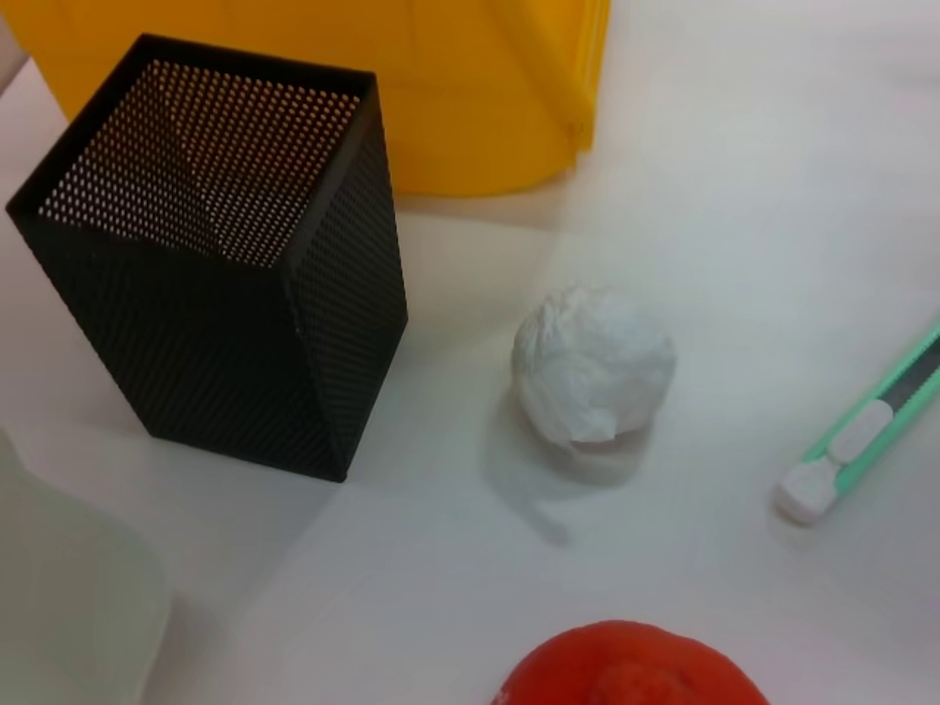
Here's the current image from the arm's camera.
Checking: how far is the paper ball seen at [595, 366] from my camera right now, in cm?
27.2
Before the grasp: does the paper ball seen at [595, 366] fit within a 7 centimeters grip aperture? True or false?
true
